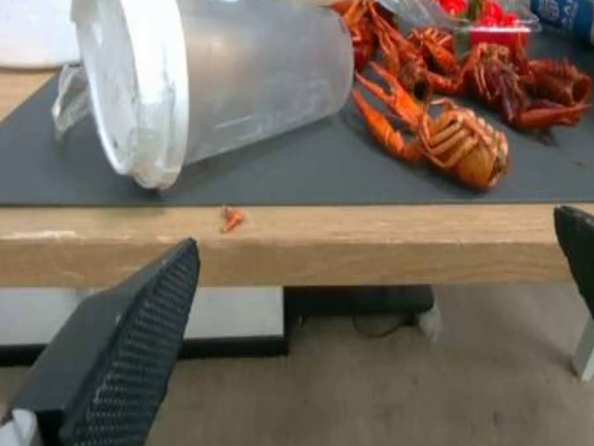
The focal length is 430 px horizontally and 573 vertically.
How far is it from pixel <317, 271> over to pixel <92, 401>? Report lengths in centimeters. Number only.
15.3

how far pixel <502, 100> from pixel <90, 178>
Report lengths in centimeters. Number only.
28.2

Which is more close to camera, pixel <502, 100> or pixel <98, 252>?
pixel <98, 252>

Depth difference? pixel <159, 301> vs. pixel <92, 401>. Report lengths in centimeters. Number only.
2.4

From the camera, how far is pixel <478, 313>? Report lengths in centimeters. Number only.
130.9

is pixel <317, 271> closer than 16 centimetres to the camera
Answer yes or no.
no

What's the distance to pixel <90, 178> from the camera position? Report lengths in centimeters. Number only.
25.3

